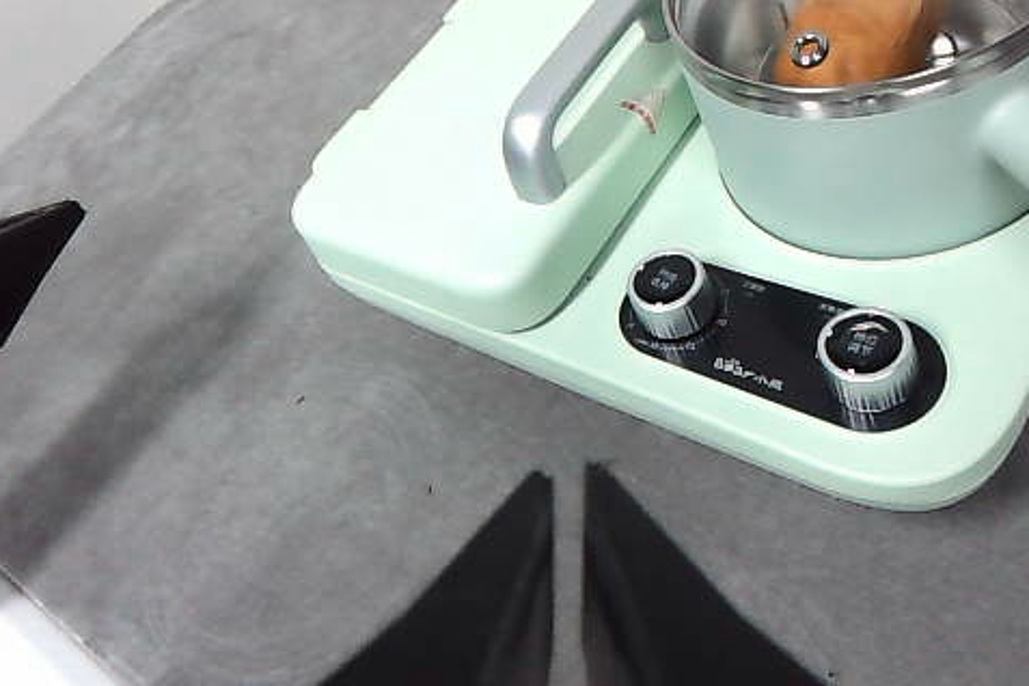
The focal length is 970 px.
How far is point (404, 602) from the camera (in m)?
0.432
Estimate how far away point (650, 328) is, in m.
0.399
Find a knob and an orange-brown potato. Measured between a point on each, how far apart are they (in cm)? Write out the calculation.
Knob: at (671, 294), depth ≈ 39.1 cm
Orange-brown potato: at (879, 7), depth ≈ 36.1 cm
Difference in the image plane ≈ 13.0 cm
Depth difference = 39.1 - 36.1 = 3.0 cm
Straight-line distance = √(difference in the image plane² + depth difference²) = √(13.0² + 3.0²) = 13.3 cm
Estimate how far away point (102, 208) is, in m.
0.726
